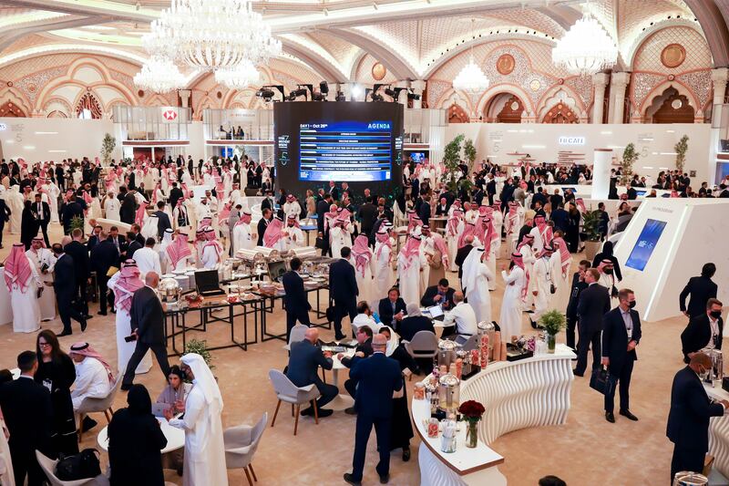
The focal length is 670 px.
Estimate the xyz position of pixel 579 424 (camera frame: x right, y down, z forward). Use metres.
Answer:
(2.10, 1.78, 6.59)

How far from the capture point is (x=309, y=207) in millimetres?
15352

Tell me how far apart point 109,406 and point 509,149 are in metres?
20.7

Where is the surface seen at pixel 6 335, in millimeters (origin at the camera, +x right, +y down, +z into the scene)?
(-4757, 1224, 8938)

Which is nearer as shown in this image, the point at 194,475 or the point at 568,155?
the point at 194,475

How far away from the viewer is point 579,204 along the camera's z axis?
1420 cm

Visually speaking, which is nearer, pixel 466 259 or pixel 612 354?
pixel 612 354

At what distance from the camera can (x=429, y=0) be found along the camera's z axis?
2122 centimetres

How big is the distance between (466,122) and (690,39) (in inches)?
369

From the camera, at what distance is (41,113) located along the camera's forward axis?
1217 inches

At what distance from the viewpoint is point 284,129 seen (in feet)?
58.7

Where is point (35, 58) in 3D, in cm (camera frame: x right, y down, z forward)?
(-1489, -834, 3045)

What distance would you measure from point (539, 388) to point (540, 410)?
27 centimetres

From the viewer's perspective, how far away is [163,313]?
770cm

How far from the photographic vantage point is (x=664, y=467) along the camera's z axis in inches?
228

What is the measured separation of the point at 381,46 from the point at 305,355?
2218 cm

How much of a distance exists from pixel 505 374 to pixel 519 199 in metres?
10.6

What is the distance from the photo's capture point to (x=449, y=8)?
68.7 feet

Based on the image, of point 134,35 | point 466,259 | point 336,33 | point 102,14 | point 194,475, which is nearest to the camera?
point 194,475

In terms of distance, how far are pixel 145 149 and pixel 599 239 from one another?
23405 millimetres

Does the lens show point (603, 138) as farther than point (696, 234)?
Yes

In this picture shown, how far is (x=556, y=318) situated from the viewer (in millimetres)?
6340

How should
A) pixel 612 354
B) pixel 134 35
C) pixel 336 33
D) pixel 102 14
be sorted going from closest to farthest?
1. pixel 612 354
2. pixel 102 14
3. pixel 336 33
4. pixel 134 35
